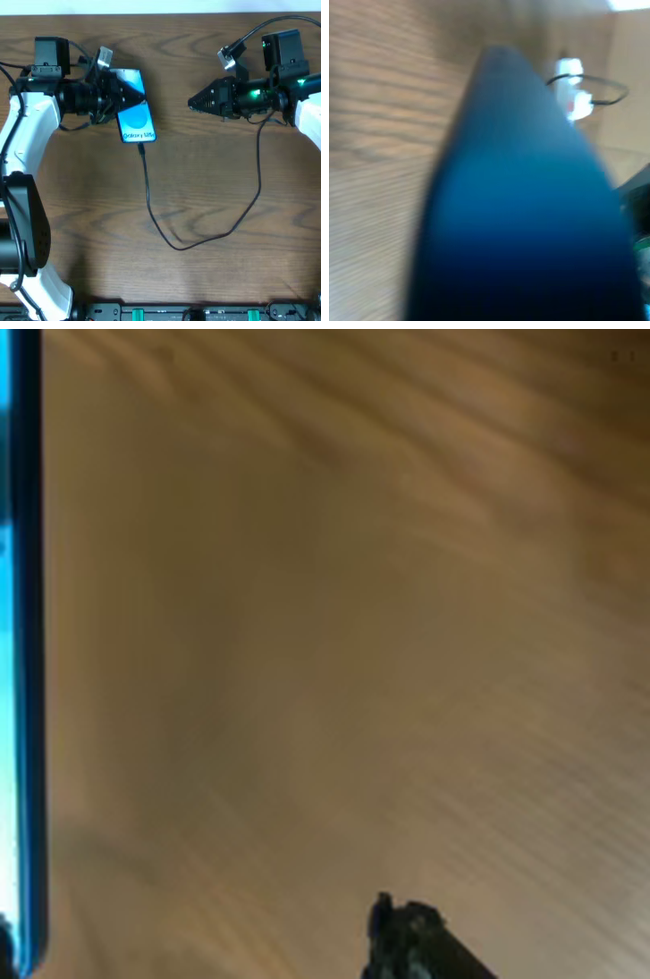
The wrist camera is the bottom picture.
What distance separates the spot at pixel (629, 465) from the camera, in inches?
10.4 inches
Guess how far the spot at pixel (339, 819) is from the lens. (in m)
0.342 metres
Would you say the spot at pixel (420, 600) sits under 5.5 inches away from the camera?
No
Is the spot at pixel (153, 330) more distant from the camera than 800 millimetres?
No
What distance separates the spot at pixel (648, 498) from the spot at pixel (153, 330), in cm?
23.4 centimetres
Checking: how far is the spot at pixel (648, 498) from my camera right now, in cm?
26.1 centimetres
